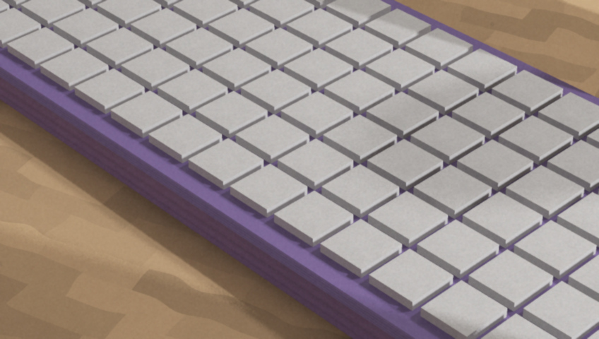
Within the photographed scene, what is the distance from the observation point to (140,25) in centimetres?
52.1

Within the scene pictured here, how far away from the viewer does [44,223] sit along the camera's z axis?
1.504 ft

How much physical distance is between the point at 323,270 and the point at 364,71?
0.104 meters

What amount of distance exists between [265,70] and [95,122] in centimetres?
5.9

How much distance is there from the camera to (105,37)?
514mm

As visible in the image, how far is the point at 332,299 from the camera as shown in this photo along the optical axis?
1.349 ft

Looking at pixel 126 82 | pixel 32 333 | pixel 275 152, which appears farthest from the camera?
pixel 126 82

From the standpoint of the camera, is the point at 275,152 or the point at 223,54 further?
the point at 223,54

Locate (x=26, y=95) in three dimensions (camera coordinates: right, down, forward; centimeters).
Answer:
(-8.9, -2.4, 49.6)

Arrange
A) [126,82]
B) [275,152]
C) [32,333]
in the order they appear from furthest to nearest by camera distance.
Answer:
[126,82] > [275,152] > [32,333]

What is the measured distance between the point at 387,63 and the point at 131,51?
8.6 centimetres

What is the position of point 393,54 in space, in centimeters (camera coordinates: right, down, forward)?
(3.1, -3.8, 50.3)

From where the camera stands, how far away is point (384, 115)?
18.64 inches

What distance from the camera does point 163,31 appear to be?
0.517 m

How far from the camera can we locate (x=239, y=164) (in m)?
0.453

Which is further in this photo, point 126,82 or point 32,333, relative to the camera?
point 126,82

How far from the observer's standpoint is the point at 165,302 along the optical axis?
1.404 ft

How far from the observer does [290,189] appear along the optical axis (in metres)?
0.442

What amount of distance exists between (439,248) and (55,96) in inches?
5.70

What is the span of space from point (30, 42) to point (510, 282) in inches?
7.72

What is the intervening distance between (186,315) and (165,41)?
125 mm

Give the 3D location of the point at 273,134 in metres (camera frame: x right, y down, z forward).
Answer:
(-0.008, -0.011, 0.466)

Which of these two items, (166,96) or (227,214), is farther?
(166,96)
